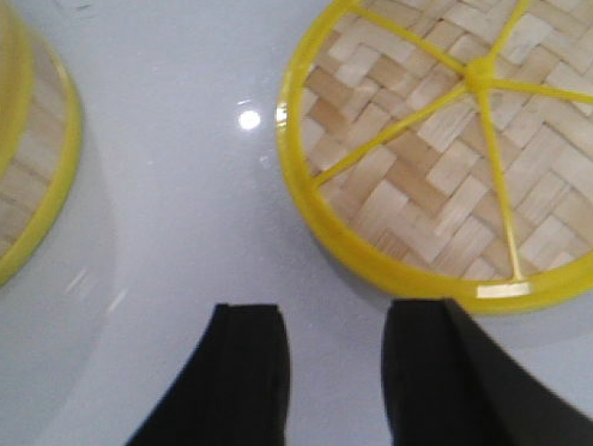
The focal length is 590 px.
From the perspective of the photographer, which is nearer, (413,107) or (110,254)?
(413,107)

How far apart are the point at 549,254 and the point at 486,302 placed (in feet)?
0.12

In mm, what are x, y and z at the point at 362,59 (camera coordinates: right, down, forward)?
(37, -92, 325)

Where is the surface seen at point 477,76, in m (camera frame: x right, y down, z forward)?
(0.090, -0.073, 0.287)

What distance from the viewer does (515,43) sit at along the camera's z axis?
0.30 meters

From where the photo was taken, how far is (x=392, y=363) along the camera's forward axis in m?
0.10

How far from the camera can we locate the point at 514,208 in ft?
0.93

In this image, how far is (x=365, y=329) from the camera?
0.31 metres

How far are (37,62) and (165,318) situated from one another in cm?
16.3

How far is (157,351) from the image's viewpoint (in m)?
0.32

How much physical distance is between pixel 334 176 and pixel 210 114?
101 mm

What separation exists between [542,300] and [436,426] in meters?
0.22

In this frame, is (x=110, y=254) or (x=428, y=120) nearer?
(x=428, y=120)

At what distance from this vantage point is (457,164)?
0.952ft

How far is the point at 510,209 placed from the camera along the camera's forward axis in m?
0.28

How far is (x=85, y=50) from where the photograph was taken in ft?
1.31

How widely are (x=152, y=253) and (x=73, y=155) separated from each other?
0.08 m

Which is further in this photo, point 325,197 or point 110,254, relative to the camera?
point 110,254

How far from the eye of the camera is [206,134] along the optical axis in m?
0.36

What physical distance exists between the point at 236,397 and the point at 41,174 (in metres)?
0.29

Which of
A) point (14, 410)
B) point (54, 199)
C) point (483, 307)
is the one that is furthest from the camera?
point (54, 199)

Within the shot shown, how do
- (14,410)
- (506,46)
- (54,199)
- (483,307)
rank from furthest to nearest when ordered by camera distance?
(54,199) > (14,410) > (506,46) > (483,307)

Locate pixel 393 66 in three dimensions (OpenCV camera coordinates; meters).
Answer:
(0.053, -0.085, 0.315)
